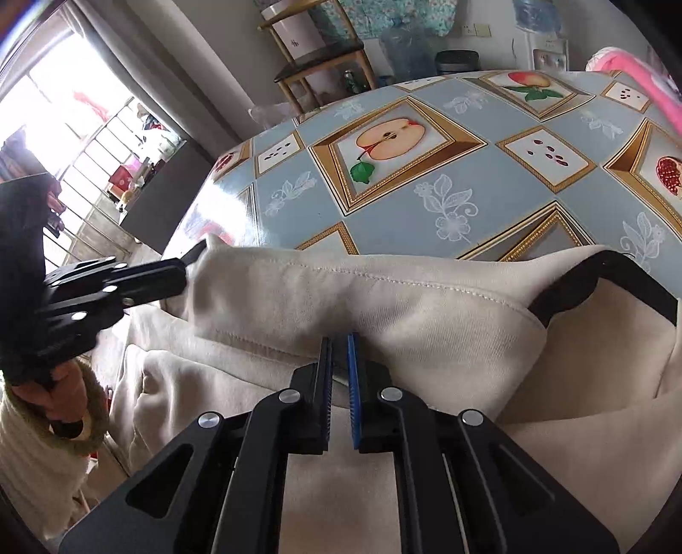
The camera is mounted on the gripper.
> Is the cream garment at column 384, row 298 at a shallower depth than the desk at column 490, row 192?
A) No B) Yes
B
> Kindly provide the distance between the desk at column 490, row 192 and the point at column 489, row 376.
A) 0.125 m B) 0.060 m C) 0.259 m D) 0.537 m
A
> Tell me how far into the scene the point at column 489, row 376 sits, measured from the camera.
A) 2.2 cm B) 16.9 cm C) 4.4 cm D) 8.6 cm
D
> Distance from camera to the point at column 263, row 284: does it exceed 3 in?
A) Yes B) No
A
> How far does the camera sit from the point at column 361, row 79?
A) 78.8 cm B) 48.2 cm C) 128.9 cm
C
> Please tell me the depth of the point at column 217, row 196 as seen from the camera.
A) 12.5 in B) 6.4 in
A
